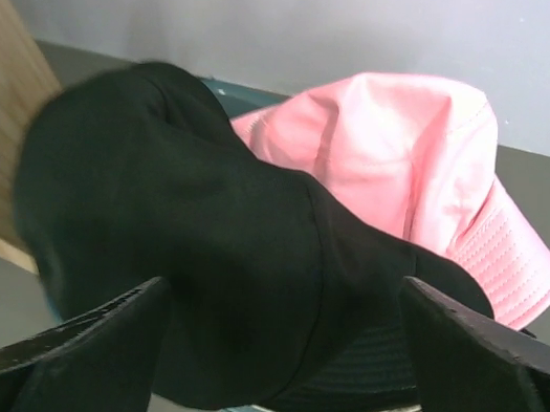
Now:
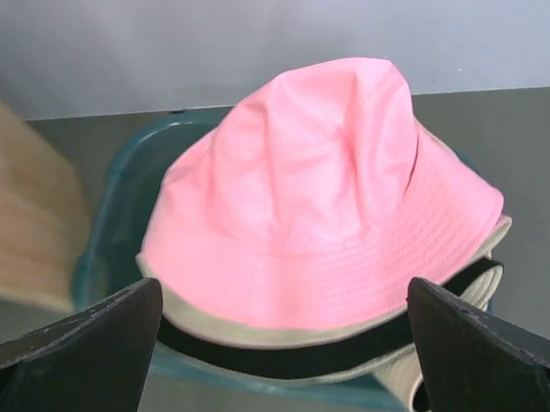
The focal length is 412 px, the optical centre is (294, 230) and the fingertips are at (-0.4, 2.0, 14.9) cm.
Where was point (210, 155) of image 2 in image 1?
[250, 139]
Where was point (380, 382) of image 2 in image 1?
out of view
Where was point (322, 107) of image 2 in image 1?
[398, 123]
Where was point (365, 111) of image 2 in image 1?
[447, 142]
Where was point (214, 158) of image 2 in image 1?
[255, 144]
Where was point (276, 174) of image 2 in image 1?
[327, 181]
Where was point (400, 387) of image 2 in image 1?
out of view
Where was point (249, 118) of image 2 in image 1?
[311, 112]
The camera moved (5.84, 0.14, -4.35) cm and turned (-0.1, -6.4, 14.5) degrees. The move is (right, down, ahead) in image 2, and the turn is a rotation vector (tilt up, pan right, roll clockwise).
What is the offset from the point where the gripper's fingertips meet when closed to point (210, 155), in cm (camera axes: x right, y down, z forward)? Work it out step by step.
In image 1: (250, 139)
Lens distortion: small
Corrected for the turn = (250, 139) rotated by (0.1, 6.4, -14.5) degrees = (274, 147)
Parallax in x = 274 - 210 = 64 px
Pixels from centre = 274 - 294 = -20 px
Depth = (focal length · move right - pixels from centre · move ahead) / parallax = (412 · 5.84 - (-20) · (-4.35)) / 64 = (2406.08 - 87) / 64 = 2319.08 / 64 = 36.2 cm
Right of the camera = (x - centre x) · depth / focal length = (210 - 294) · 36.2 / 412 = -7.4 cm
Down from the camera = (y - centre y) · depth / focal length = (155 - 230) · 36.2 / 412 = -6.6 cm
Offset = (right, down, depth) - fingertips = (-7.4, -6.6, 36.2) - (-0.4, 2.0, 14.9) = (-7.0, -8.6, 21.3) cm
If I closed now, would that point be between the fingertips? no
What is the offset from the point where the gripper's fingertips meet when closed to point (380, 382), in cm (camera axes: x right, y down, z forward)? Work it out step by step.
In image 1: out of view, so can't triangulate
Depth ≈ 32.5 cm
Right of the camera = (x - centre x) · depth / focal length = (380 - 294) · 32.5 / 412 = 6.8 cm
Down from the camera = (y - centre y) · depth / focal length = (382 - 230) · 32.5 / 412 = 12.0 cm
Offset = (right, down, depth) - fingertips = (6.8, 12.0, 32.5) - (-0.4, 2.0, 14.9) = (7.2, 10.0, 17.6) cm
If I closed now, would that point be between the fingertips? no
